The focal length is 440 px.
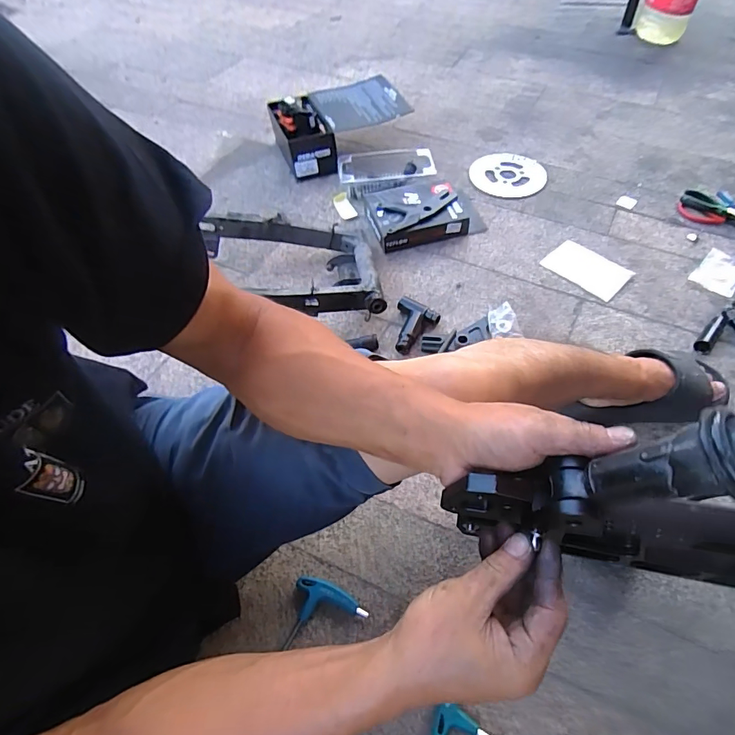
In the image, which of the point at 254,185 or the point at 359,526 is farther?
the point at 254,185

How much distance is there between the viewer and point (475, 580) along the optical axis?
23.7cm

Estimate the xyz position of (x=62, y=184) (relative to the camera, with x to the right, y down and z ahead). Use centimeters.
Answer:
(-12.7, -7.5, 21.3)

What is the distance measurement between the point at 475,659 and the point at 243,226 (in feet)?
2.552

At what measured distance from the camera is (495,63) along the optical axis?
1308 millimetres

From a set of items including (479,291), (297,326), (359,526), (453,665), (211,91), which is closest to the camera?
(453,665)

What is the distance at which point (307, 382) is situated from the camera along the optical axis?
1.085ft

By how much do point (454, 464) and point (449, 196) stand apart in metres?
0.735

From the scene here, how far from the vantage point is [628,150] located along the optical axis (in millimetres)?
1039

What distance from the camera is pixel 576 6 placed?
1559mm

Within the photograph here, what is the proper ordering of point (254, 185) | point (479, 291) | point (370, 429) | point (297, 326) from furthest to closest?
point (254, 185) > point (479, 291) > point (297, 326) > point (370, 429)

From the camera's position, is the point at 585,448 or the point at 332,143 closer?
the point at 585,448

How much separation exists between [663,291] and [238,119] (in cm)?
107.2

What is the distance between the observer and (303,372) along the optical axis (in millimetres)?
332

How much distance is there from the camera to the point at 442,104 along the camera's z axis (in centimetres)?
119.6

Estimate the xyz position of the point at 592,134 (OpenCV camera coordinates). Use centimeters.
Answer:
(56.2, -56.9, 108.3)

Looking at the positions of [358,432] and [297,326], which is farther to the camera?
[297,326]

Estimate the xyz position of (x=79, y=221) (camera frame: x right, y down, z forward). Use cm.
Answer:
(-12.7, -6.3, 22.3)

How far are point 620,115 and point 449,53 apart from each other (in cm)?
54.3

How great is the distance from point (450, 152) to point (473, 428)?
0.953 m

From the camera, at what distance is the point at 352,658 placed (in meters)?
0.251

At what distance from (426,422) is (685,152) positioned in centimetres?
114.4

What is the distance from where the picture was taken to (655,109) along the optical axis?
1145 millimetres
